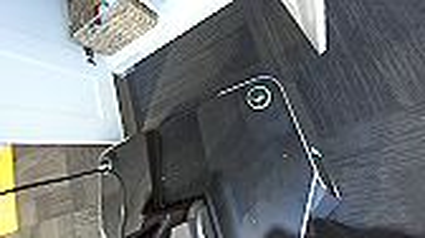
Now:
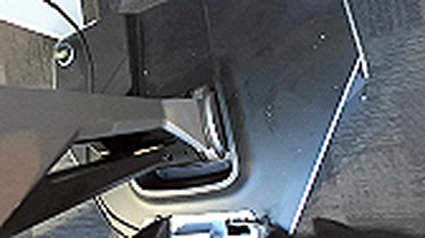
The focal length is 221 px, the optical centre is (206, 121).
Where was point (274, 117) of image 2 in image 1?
[258, 224]
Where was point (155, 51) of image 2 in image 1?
[169, 161]
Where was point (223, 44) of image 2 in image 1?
[215, 160]
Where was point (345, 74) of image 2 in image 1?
[306, 187]
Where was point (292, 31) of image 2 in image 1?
[262, 151]
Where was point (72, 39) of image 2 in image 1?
[111, 153]
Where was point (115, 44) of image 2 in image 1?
[140, 158]
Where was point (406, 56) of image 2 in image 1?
[390, 137]
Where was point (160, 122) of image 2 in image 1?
out of view
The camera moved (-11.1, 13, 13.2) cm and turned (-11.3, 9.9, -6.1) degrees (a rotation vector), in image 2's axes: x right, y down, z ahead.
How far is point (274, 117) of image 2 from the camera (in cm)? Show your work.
Same point in image 1: (258, 224)
Lens distortion: small
Corrected for the turn = (258, 224) rotated by (11.3, -9.9, 6.1) degrees = (209, 176)
Shift in x = 209 - 274 = -65 px
Pixels from centre = 209 - 206 = 3 px
Depth = (focal length × move right - pixels from centre × move ahead) / shift = (221 × (-11.1) - 3 × 13.2) / (-65) = (-2453.1 - 39.6) / (-65) = -2492.7 / (-65) = 38.3 cm
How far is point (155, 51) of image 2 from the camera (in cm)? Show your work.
Same point in image 1: (169, 161)
Lens distortion: small
Corrected for the turn = (169, 161) rotated by (11.3, -9.9, 6.1) degrees = (127, 111)
Shift in y = 111 - 51 = 60 px
Pixels from centre = 111 - 121 = -10 px
Depth = (focal length × move down - pixels from centre × move ahead) / shift = (221 × 13 - (-10) × 13.2) / 60 = (2873 - (-132)) / 60 = 3005 / 60 = 50.1 cm
